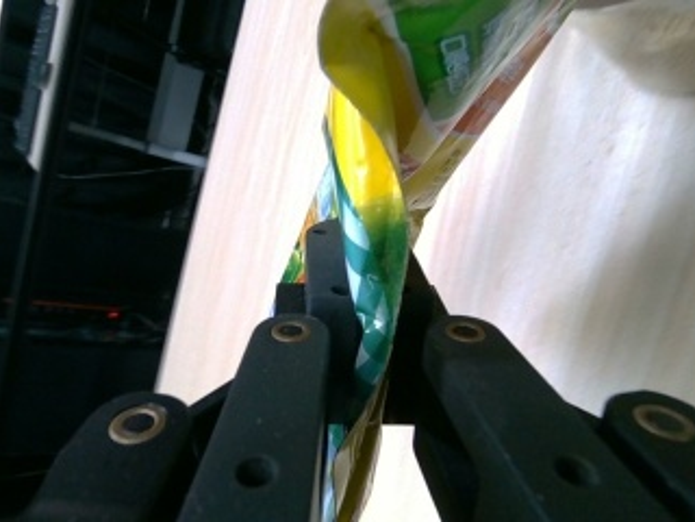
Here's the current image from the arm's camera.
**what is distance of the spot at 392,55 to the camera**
7.3 centimeters

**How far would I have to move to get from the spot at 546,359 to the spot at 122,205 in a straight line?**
186.9 centimeters

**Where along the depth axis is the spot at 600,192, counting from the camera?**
21.4 centimeters

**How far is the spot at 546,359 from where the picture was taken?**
22.2 centimeters

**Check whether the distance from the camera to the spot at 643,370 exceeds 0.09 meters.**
yes

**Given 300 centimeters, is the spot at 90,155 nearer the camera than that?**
yes

